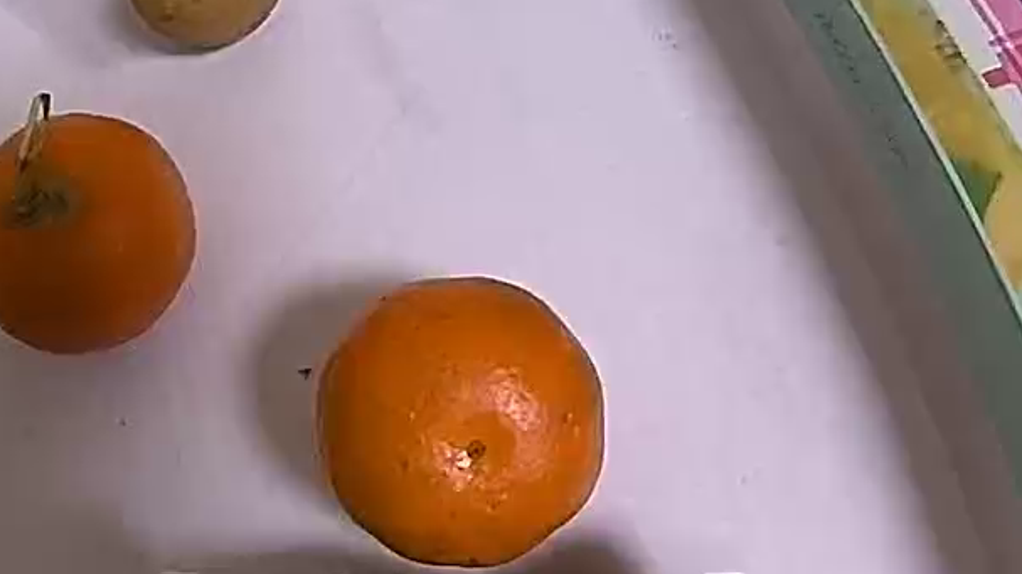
- Which side of the frame, right or left, is free of the tray located at (672, 105)?
- left
- Which half of the photo would you search to find the part of the tray located at (672, 105), right or left?
- right
